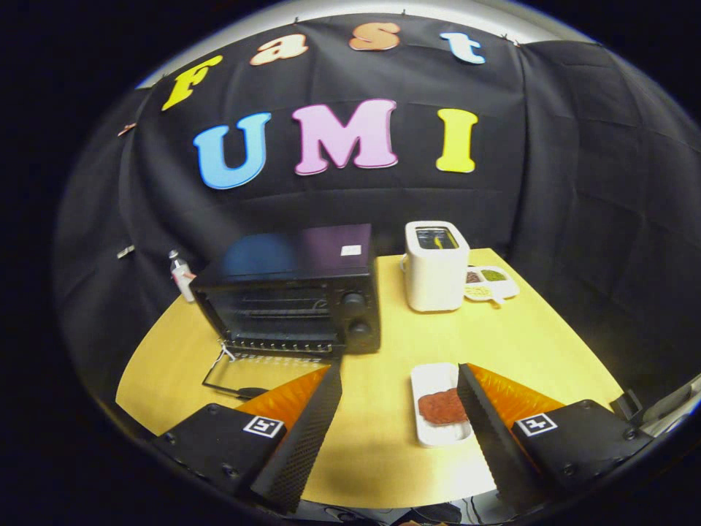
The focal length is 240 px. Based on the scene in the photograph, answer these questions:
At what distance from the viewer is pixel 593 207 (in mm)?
500

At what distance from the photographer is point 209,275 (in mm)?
379

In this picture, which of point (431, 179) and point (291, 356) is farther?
point (431, 179)

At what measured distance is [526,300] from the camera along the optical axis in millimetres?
443

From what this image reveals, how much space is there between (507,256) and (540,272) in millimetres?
197

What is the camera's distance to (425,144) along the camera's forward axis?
72.6 cm

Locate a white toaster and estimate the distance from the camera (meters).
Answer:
(435, 267), 0.437 meters

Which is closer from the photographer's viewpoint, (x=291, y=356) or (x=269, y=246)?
(x=291, y=356)

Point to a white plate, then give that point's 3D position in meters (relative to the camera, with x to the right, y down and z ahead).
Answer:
[439,377], at (0.127, 0.198, 0.303)

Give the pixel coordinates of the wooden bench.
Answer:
(377,438)

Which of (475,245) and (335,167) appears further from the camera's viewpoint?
(475,245)

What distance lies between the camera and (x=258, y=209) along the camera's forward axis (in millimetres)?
828

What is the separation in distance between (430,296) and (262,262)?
0.332 meters

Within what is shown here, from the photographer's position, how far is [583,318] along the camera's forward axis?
0.583m

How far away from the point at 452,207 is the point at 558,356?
2.367ft

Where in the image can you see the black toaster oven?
(296, 292)

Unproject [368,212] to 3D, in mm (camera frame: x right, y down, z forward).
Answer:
(60, -207, 848)

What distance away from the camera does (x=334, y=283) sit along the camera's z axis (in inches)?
12.91

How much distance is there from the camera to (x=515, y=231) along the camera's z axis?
90.6 cm

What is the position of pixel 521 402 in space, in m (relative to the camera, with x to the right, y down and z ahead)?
(0.072, 0.073, 0.068)

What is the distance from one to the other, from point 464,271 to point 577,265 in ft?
2.218

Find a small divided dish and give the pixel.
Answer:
[490,283]
